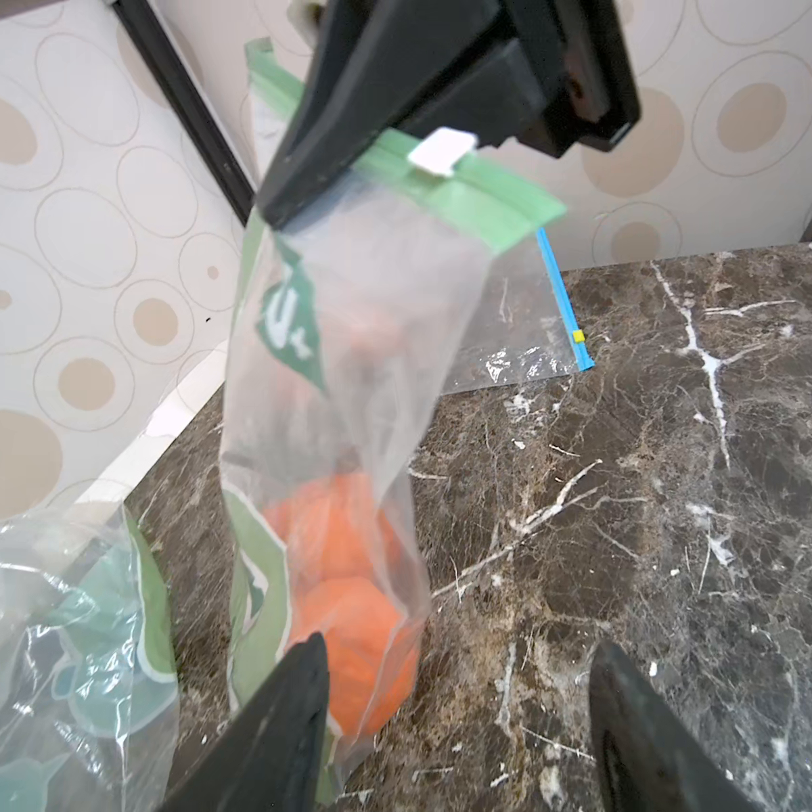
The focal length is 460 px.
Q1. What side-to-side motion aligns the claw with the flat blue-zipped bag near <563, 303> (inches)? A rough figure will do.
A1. It's 5 in right.

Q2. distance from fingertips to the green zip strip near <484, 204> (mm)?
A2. About 84 mm straight-line.

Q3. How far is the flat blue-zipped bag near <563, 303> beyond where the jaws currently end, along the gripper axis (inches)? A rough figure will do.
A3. 16 in.

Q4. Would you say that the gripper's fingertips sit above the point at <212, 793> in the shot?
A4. Yes.

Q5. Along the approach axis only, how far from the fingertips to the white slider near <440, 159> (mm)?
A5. 35 mm or so.

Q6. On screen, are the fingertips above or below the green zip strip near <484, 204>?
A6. The fingertips appear below the green zip strip near <484, 204> in the image.

